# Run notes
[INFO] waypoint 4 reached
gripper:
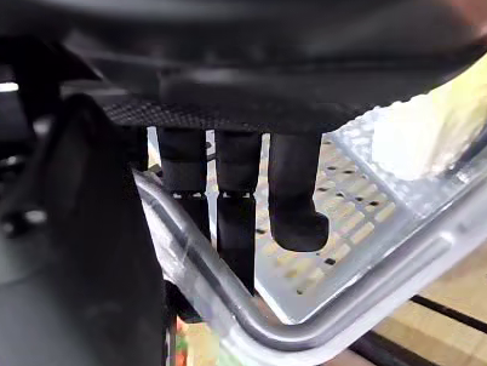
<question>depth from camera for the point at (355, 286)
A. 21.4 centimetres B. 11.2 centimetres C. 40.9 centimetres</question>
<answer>B</answer>
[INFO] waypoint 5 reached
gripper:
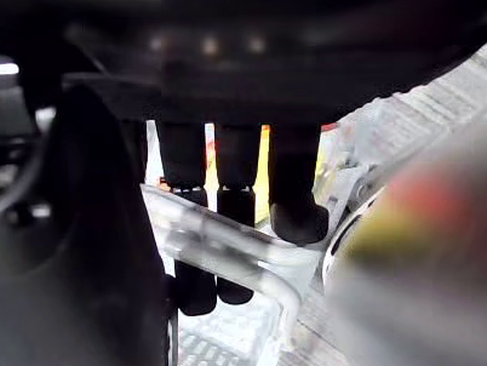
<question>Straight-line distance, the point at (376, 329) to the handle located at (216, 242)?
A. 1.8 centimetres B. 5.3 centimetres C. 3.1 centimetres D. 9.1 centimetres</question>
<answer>B</answer>
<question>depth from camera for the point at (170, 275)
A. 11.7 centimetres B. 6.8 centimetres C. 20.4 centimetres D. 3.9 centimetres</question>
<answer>A</answer>
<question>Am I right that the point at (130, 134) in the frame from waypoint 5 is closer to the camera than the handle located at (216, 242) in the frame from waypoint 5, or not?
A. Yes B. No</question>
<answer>A</answer>
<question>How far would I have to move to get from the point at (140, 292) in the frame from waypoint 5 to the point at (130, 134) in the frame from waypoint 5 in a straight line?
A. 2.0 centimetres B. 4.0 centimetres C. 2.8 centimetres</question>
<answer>B</answer>
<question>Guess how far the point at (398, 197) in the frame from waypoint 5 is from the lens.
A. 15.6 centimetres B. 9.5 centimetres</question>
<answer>B</answer>
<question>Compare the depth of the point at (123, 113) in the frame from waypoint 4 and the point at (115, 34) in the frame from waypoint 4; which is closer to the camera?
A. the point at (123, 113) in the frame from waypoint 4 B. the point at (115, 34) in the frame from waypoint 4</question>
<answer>B</answer>
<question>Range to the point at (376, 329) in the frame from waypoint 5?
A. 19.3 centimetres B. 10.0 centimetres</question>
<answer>B</answer>
